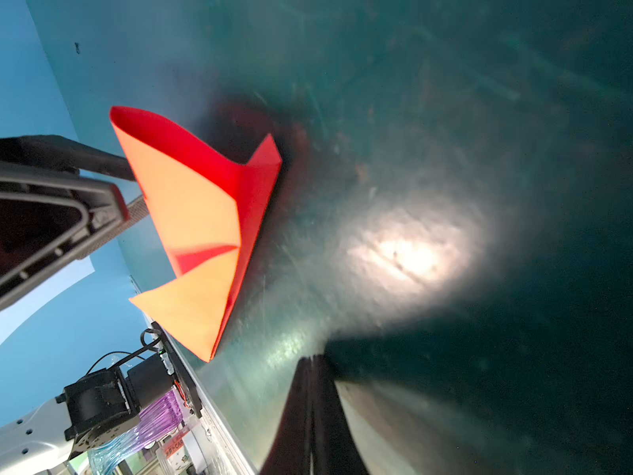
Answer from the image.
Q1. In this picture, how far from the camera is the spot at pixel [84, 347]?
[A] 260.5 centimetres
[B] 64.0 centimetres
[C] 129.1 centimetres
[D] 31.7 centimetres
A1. B

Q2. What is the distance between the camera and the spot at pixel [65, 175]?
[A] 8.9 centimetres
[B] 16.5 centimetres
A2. A

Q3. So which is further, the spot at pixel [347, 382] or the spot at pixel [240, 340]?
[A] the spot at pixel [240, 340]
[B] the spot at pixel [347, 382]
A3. A

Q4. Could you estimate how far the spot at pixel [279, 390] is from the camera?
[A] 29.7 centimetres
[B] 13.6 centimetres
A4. B

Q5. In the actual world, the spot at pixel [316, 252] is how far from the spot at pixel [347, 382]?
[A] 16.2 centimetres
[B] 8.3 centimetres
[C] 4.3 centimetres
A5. C

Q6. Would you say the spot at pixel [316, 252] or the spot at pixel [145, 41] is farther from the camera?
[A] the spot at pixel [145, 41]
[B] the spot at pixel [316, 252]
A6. A

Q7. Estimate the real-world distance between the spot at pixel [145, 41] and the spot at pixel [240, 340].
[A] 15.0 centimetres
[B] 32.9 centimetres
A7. A

